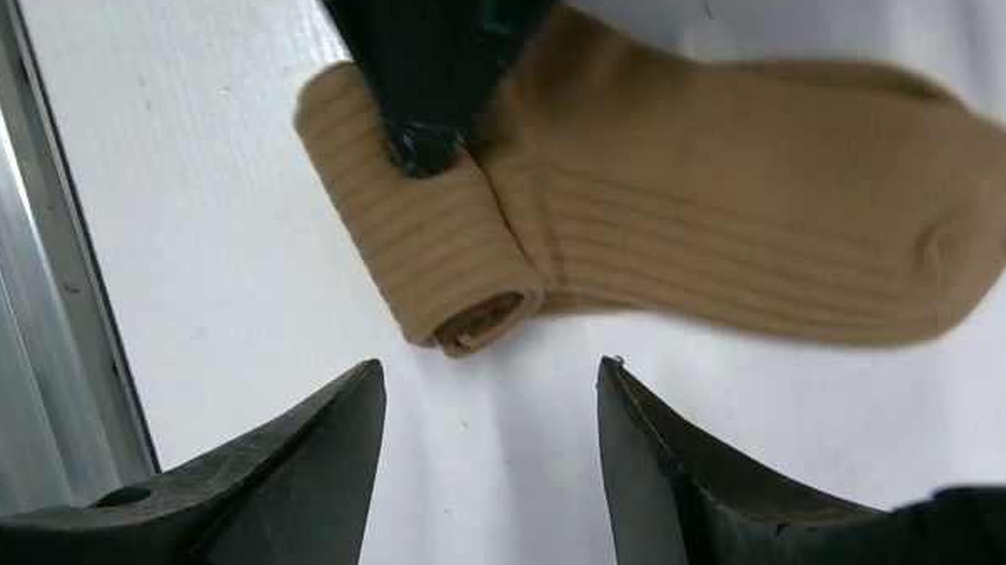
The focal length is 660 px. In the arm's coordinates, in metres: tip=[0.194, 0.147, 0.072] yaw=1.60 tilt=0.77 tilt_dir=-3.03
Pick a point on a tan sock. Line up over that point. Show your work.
Tan sock: pixel (824, 200)
Going straight down, the gripper lands at: (506, 343)
Gap right in the picture ≈ 0.094 m
Gap up in the picture ≈ 0.041 m
Picture right, in the arm's axes = (cos(yaw), sin(yaw)) = (cos(1.60), sin(1.60)) = (-0.029, 1.000)
Picture up, in the arm's axes = (-sin(yaw), cos(yaw)) = (-1.000, -0.029)
Move = gap right × picture right + gap up × picture up = 0.094 × (-0.029, 1.000) + 0.041 × (-1.000, -0.029) = (-0.044, 0.093) m
Target = tip + move = (0.194, 0.147) + (-0.044, 0.093) = (0.150, 0.240) m
Length of the move = √((-0.044)² + 0.093²) = 0.103 m
Lined up already (within 0.02 m)? 0.103 ≥ 0.02, so no
